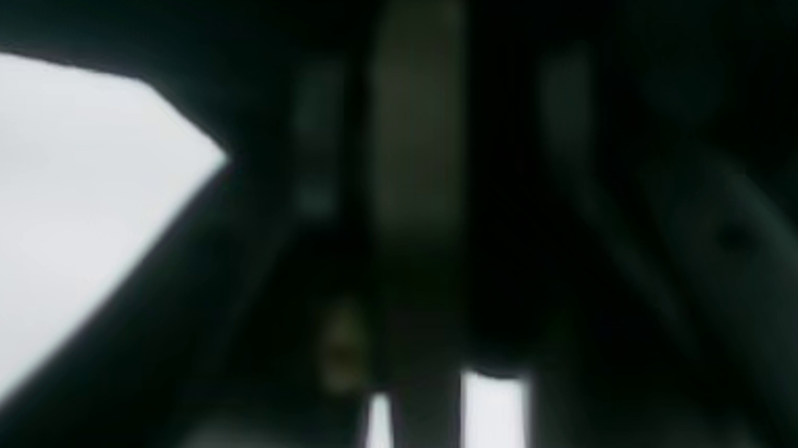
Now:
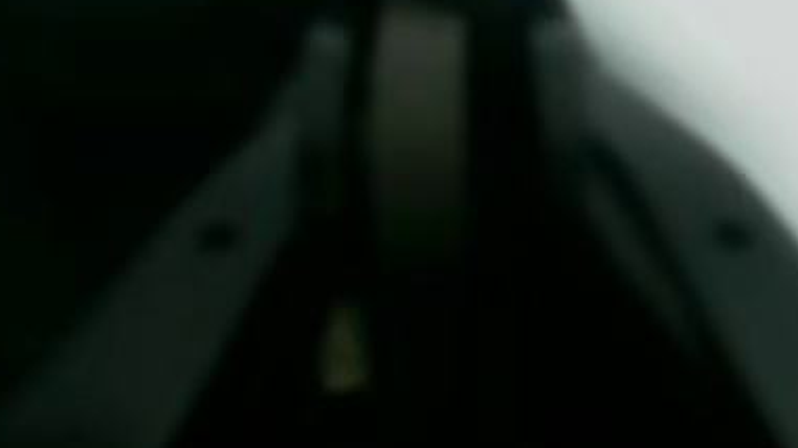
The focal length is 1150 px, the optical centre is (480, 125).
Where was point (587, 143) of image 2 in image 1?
on the gripper
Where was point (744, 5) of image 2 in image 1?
out of view
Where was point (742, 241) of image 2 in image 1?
on the gripper
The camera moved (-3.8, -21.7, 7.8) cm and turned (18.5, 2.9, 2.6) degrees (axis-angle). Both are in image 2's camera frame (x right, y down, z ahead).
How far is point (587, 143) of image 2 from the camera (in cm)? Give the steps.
In image 1: it moves with the camera, so can't triangulate
Estimated depth ~ 9.6 cm
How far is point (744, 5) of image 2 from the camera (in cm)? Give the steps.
In image 1: out of view, so can't triangulate
Estimated depth ~ 13.2 cm
